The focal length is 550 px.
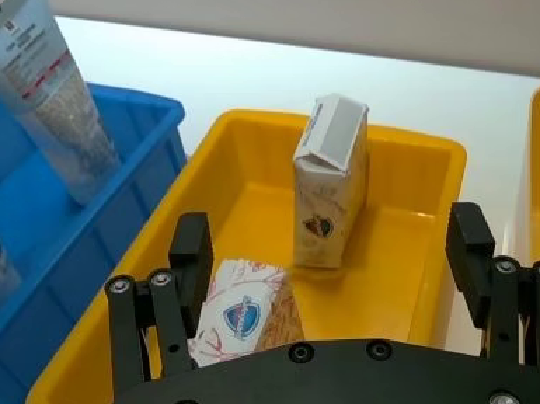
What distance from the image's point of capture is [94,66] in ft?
2.04

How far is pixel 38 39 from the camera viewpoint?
36.9 centimetres

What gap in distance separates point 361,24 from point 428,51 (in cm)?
7.3

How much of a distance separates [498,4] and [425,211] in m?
0.22

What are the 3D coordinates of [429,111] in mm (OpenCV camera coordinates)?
(148, -84, 498)

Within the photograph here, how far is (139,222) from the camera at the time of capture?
42.0 centimetres

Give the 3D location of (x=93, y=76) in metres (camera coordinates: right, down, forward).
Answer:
(-0.193, -0.138, 0.609)

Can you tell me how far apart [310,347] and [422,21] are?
462mm

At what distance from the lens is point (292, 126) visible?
0.39 m

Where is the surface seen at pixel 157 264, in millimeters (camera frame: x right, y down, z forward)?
(-68, 37, 343)

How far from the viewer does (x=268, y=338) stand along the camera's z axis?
255 millimetres

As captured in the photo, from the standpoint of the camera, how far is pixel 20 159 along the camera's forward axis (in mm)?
510

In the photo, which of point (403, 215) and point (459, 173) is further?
point (403, 215)

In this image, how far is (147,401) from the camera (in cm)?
11.9

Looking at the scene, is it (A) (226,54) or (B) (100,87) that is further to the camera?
(A) (226,54)

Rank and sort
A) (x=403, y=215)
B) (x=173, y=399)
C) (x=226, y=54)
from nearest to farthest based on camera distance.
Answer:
(x=173, y=399)
(x=403, y=215)
(x=226, y=54)

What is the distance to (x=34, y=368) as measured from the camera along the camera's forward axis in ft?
1.16

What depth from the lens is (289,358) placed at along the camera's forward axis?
0.12 metres

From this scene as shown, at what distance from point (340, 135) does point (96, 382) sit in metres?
0.19

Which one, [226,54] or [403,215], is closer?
[403,215]

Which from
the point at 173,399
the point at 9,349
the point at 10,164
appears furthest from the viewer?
the point at 10,164

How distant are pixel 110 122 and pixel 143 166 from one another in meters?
0.09
